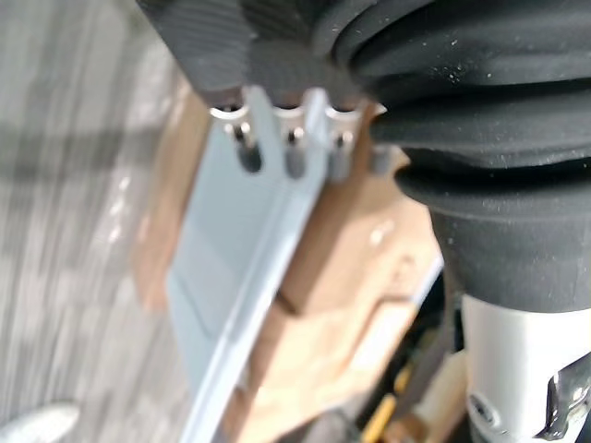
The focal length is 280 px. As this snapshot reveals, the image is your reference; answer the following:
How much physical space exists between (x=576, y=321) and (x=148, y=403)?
1.19m

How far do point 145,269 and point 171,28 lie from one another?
2.023 ft

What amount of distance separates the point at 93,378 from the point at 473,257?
3.310ft

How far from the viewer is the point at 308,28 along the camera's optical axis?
0.06m

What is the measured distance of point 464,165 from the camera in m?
0.06

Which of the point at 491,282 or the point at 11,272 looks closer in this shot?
the point at 491,282

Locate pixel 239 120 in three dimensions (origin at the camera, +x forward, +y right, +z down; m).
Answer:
(0.127, -0.029, -0.050)

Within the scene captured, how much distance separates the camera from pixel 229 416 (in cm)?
38.5

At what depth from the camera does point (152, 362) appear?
0.86 m

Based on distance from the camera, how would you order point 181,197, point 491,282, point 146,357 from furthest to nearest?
point 146,357, point 181,197, point 491,282

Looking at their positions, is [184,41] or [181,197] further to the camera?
[181,197]

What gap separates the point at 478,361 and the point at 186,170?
524mm

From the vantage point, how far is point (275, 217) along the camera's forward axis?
11.34 inches

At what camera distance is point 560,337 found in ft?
0.23

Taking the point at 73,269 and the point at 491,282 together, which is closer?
the point at 491,282

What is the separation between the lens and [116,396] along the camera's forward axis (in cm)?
83.1

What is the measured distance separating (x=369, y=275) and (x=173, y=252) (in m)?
0.37

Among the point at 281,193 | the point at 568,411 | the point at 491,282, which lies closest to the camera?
the point at 491,282

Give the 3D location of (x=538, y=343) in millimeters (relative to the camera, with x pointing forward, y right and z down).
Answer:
(71, 60, 29)

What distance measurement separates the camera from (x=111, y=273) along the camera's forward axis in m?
0.66

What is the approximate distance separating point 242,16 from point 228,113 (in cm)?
5.8

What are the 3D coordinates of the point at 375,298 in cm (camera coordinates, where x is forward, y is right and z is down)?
(43.5, 11.3, 10.9)

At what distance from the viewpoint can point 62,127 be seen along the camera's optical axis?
0.49m
